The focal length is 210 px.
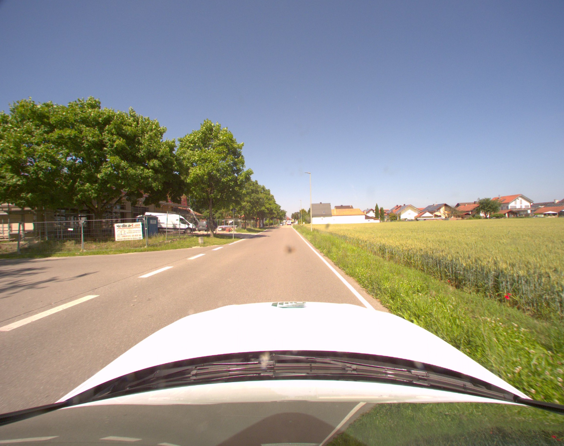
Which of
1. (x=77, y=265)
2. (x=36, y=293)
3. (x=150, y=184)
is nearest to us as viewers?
(x=36, y=293)

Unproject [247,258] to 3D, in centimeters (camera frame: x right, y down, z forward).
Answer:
(-168, 157, 909)

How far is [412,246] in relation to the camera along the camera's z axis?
6.68 m

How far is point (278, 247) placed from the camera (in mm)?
13418

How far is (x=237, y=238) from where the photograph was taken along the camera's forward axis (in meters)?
21.0

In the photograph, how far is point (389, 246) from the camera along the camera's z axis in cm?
834

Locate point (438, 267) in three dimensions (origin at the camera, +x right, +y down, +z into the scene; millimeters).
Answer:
(3912, 1163, 5414)

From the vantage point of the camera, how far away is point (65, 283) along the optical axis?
5657mm

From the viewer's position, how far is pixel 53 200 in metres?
13.5

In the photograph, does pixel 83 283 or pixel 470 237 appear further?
pixel 470 237

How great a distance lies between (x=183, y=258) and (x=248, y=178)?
12.1m

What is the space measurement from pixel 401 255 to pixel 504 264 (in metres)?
3.37

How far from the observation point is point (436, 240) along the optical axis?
25.9 feet

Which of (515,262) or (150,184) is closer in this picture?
(515,262)

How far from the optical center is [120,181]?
13.3 meters

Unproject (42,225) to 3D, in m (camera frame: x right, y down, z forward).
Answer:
(-19.88, 0.32, 17.26)

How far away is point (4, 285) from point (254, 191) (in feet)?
95.3

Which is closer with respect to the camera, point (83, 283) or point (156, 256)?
point (83, 283)

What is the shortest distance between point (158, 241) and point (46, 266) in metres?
5.53

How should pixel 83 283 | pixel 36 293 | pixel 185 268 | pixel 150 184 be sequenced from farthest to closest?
pixel 150 184 → pixel 185 268 → pixel 83 283 → pixel 36 293

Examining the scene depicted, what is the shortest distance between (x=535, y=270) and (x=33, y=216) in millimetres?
27876

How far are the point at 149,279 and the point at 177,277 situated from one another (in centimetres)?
70

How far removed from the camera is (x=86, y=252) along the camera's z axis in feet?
39.1
